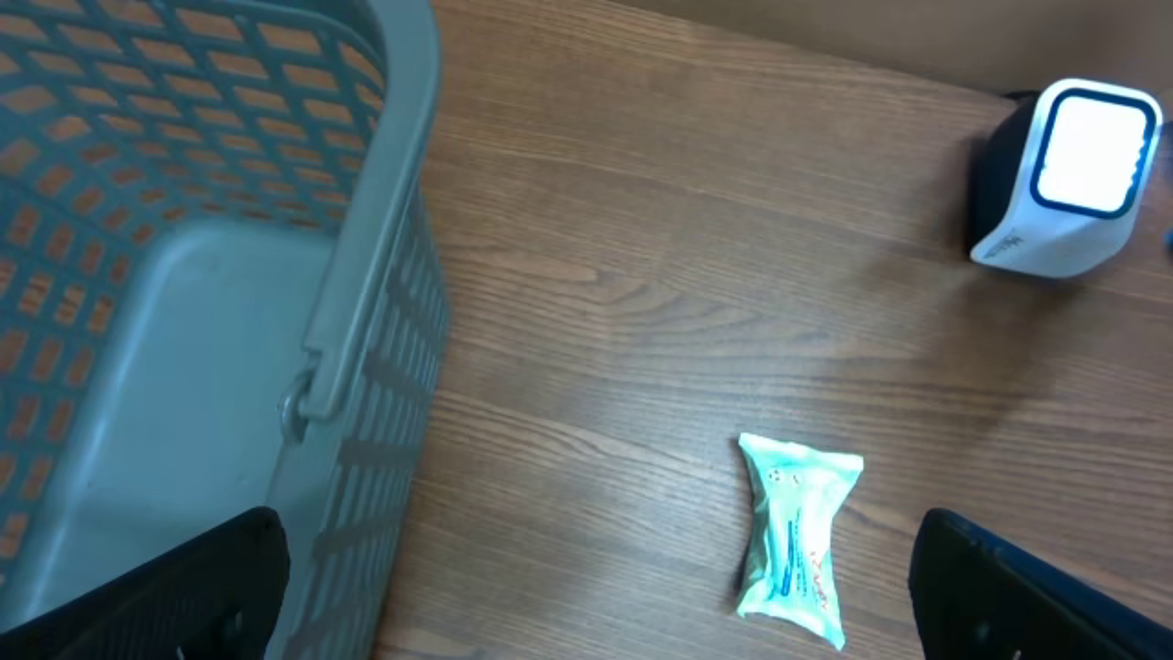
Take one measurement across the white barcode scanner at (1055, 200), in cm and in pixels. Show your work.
True span ≈ 14.4 cm
Endpoints: (1040, 276), (1079, 80)
Span in the image = sqrt((1079 - 1040)^2 + (276 - 80)^2) = 200 px
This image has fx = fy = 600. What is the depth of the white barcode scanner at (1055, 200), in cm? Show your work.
Depth = focal length * true span / span in the image = 600 * 14.4 / 200 = 43.2 cm
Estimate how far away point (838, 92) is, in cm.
52.2
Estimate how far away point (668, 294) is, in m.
0.473
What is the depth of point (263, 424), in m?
0.433
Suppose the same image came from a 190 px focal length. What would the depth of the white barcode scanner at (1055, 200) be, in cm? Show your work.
Depth = focal length * true span / span in the image = 190 * 14.4 / 200 = 13.7 cm
